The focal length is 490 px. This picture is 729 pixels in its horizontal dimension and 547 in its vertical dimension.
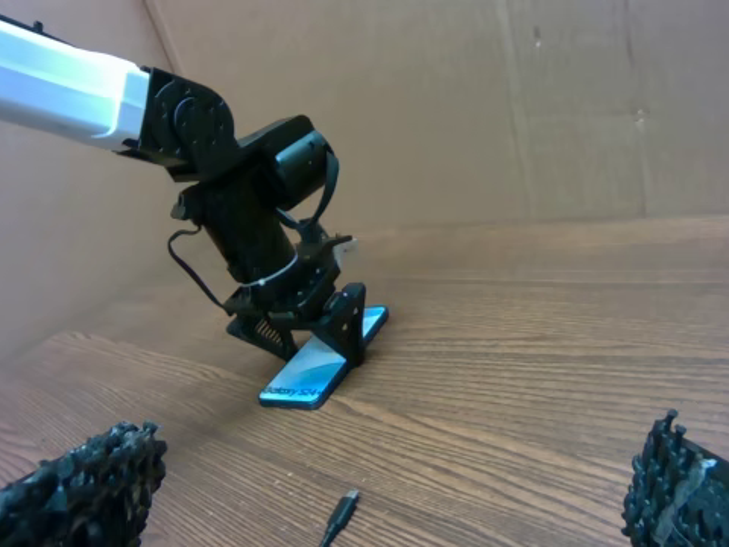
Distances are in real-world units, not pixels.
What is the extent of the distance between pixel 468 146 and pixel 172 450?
50.9 centimetres

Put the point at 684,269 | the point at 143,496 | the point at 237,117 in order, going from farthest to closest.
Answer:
the point at 237,117 > the point at 684,269 > the point at 143,496

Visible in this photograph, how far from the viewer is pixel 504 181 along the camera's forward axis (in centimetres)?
66.2

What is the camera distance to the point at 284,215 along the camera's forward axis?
0.428 m

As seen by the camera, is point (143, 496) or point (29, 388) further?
point (29, 388)

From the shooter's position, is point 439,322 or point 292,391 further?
point 439,322

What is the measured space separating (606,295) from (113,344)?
0.695 m

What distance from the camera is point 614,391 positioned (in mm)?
339

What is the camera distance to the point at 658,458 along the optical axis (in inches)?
3.35

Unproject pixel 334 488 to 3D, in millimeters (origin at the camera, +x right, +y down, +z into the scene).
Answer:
(-20, 152, 351)

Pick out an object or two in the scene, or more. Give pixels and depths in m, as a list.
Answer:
- phone (319,366): 0.486 m
- cardboard wall (558,107): 0.573 m

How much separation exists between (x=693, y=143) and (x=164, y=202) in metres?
0.982

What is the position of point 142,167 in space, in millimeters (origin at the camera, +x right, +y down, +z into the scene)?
(-464, -222, 1068)

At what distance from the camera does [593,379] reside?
0.357 meters

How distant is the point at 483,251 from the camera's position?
62.7 cm

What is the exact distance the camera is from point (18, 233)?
2.978 ft

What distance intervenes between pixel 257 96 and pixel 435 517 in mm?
788

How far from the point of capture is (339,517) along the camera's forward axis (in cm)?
32.3
